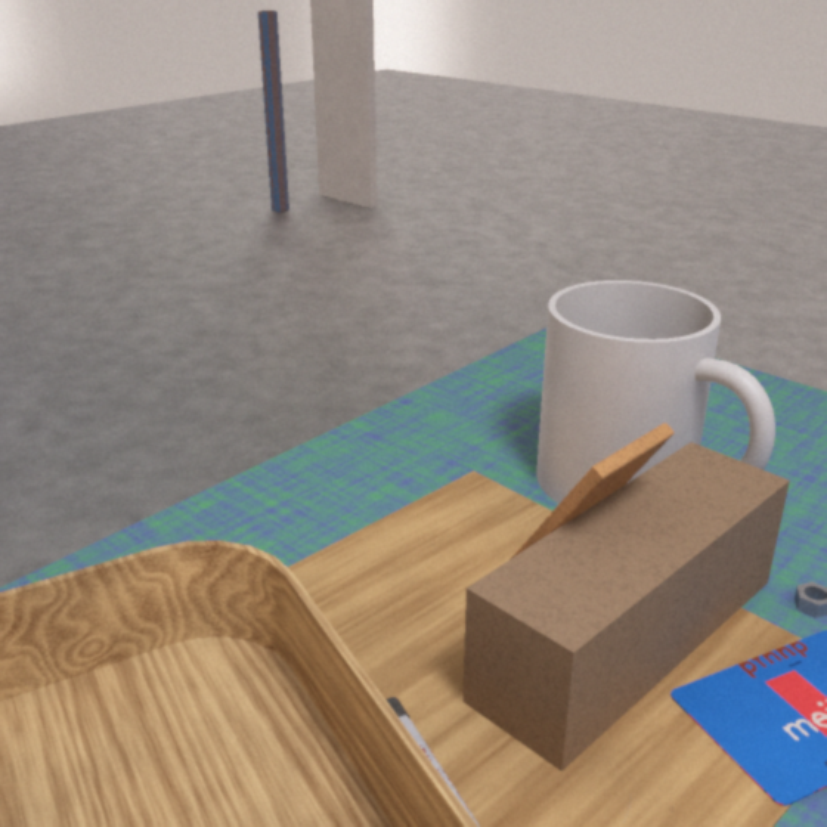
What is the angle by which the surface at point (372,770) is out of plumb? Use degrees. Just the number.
0
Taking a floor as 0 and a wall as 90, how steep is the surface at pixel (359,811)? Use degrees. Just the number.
0
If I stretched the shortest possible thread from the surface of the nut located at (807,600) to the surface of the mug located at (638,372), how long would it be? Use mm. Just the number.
48
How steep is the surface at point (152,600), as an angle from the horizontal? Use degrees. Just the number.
90
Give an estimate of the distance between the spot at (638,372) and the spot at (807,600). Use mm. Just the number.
111
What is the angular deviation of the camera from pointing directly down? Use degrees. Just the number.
62
